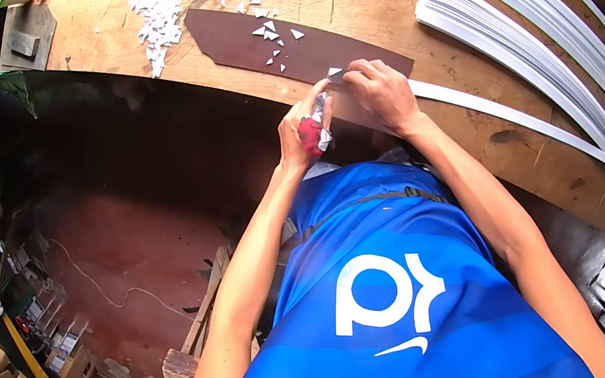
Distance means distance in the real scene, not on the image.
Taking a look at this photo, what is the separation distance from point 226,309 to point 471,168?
36.3cm

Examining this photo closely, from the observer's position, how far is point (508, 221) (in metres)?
0.290

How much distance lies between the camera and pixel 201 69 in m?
0.498

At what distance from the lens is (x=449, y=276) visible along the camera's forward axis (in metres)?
0.261

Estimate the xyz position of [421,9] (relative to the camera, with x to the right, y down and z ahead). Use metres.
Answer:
(0.197, -0.314, 0.416)

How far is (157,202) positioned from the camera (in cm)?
145.1

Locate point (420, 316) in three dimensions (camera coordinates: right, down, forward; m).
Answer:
(0.104, 0.112, 0.232)

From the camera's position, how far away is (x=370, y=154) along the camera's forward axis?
1258mm

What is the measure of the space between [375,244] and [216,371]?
212 mm

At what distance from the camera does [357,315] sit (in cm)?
23.8

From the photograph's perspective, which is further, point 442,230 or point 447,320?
point 442,230

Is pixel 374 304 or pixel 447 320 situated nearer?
pixel 447 320

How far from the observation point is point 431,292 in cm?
24.5

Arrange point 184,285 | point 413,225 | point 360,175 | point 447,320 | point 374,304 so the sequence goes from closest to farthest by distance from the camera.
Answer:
1. point 447,320
2. point 374,304
3. point 413,225
4. point 360,175
5. point 184,285

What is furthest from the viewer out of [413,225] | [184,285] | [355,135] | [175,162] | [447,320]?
[184,285]

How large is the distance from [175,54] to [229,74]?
0.120m

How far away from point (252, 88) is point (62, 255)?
6.681 ft

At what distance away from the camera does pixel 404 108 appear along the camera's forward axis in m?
0.408

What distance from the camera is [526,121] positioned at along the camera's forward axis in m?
0.471

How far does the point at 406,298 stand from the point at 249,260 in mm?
211

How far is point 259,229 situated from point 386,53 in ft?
1.172

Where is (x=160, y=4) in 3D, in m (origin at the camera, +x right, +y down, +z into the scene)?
(-0.272, -0.355, 0.441)

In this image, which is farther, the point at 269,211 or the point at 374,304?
the point at 269,211
